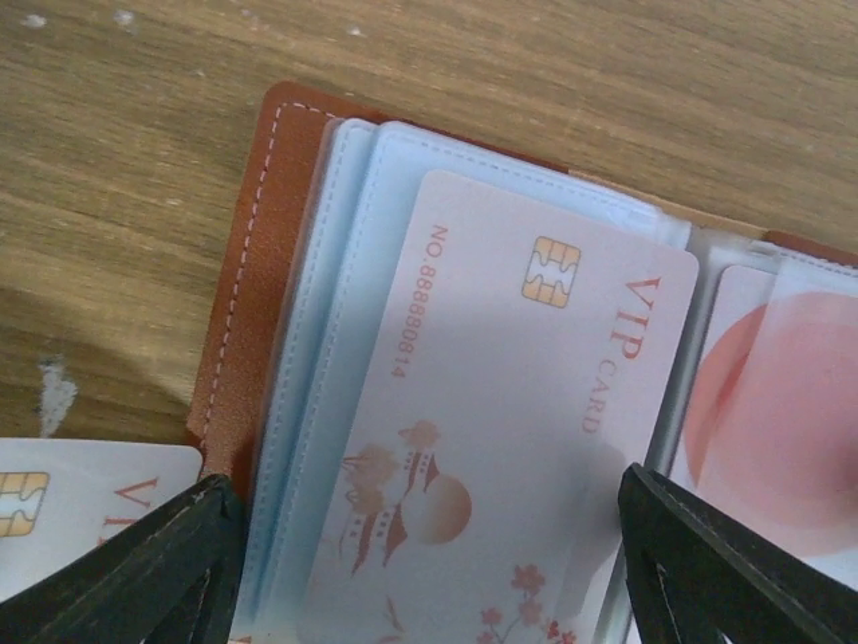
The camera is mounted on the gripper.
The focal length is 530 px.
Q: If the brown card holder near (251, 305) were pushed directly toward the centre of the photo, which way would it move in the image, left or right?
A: right
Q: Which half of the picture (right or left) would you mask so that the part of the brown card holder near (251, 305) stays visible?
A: right
